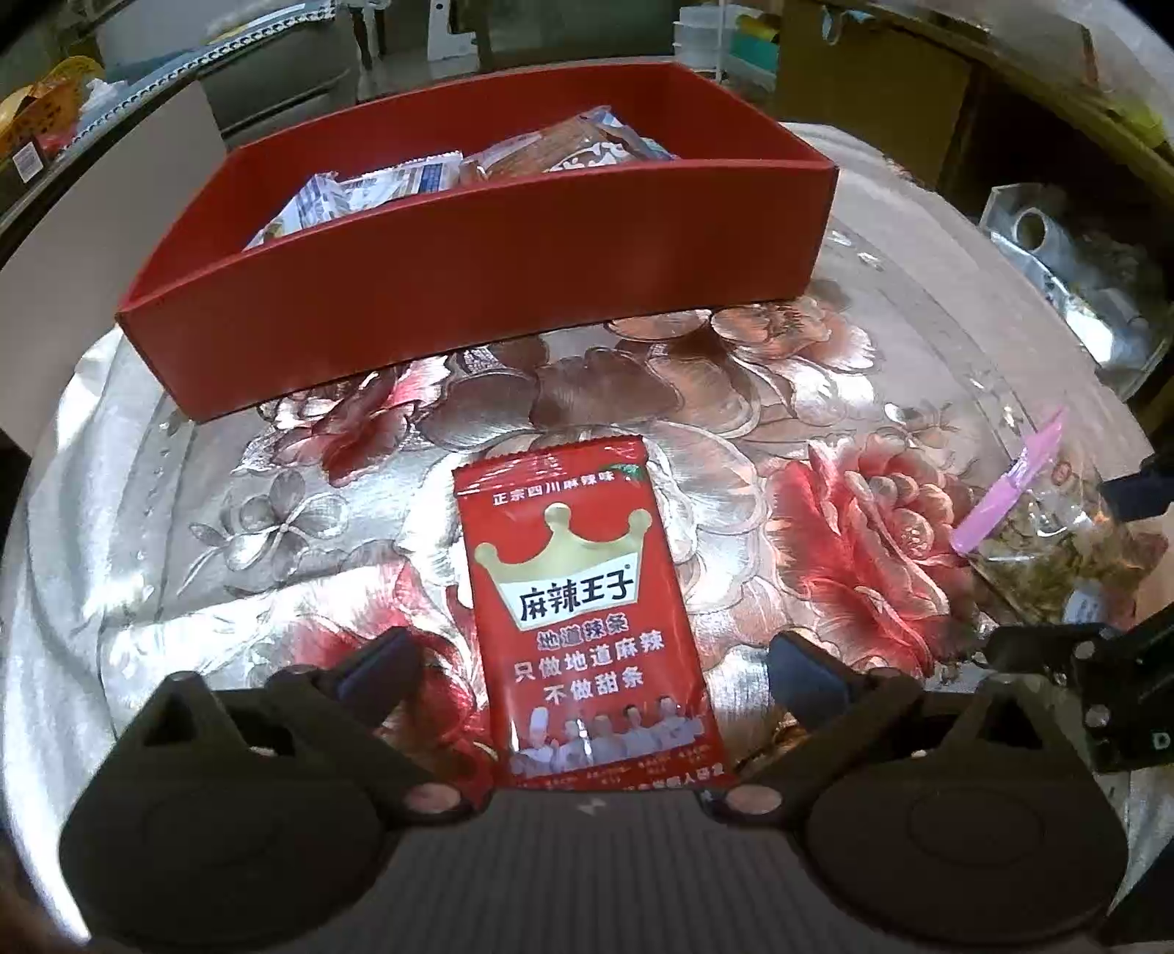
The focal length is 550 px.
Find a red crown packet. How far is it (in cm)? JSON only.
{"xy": [588, 657], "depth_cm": 14.2}
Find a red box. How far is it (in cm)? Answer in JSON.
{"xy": [417, 276], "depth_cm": 17.7}
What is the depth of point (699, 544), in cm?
16.9
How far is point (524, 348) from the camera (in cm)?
21.3
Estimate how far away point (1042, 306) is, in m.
0.244
